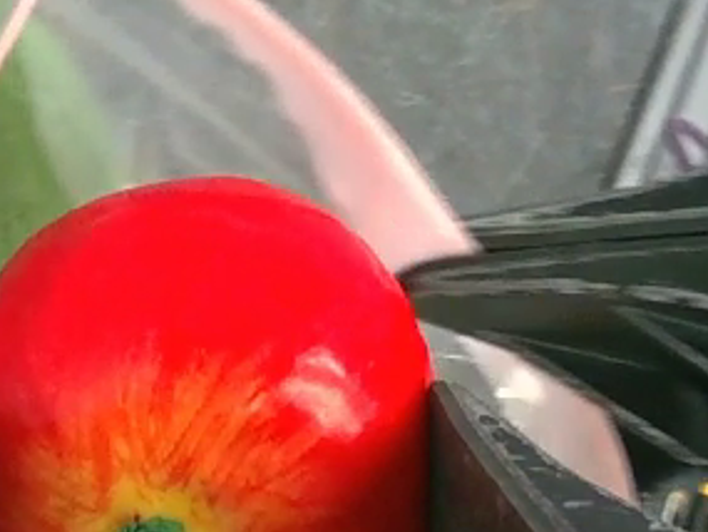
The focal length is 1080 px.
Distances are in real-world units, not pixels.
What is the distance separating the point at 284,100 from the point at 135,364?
7.1 cm

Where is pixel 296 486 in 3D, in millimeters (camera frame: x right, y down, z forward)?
(-7, 26, 126)

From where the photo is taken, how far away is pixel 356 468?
0.13 m

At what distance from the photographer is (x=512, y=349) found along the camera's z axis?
20.4 cm

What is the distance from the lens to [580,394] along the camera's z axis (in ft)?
0.70

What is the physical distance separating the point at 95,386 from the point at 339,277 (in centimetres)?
3.4

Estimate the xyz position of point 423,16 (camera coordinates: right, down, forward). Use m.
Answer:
(0.033, -0.124, 0.546)

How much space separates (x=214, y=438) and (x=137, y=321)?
1.7 cm

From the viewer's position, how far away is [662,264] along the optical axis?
0.582 feet

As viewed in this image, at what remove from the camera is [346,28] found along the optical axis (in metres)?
0.52

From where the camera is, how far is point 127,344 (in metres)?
0.13

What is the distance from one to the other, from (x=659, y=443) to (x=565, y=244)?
0.06m

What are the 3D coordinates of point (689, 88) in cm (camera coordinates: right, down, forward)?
(18.0, -9.7, 61.6)

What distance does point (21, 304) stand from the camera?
0.13 m

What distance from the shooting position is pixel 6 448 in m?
0.13

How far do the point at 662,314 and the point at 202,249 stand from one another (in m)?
0.09

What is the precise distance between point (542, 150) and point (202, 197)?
17.00 inches

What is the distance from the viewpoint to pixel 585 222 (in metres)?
0.18
